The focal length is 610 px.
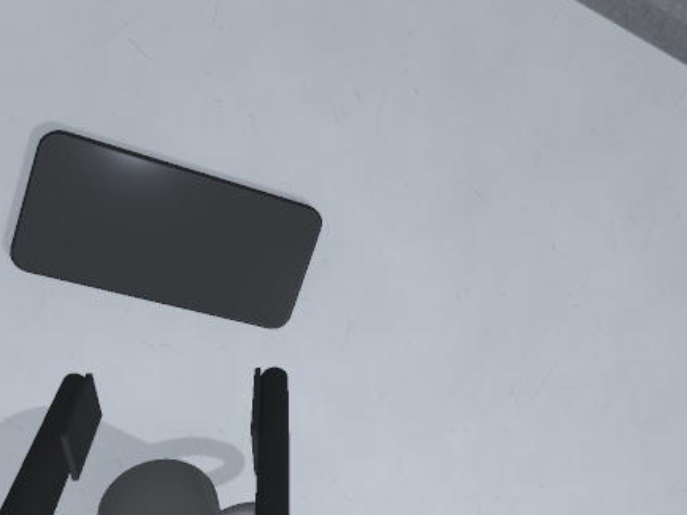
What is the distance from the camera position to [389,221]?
33.7cm

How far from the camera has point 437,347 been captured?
1.212 feet

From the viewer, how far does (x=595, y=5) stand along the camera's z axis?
1083 mm

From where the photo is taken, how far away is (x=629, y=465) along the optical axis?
0.447 metres

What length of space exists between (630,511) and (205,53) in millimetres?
424

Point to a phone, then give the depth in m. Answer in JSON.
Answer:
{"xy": [162, 232], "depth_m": 0.289}

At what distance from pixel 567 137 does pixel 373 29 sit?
0.132 metres

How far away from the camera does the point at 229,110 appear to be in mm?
292

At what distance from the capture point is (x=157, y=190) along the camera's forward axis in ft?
0.928

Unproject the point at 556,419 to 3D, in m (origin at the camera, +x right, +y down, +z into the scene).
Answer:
(0.136, 0.104, 0.414)

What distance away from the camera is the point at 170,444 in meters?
0.329

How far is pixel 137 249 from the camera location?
11.29 inches

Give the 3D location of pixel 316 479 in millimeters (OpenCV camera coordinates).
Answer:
(-17, 132, 366)
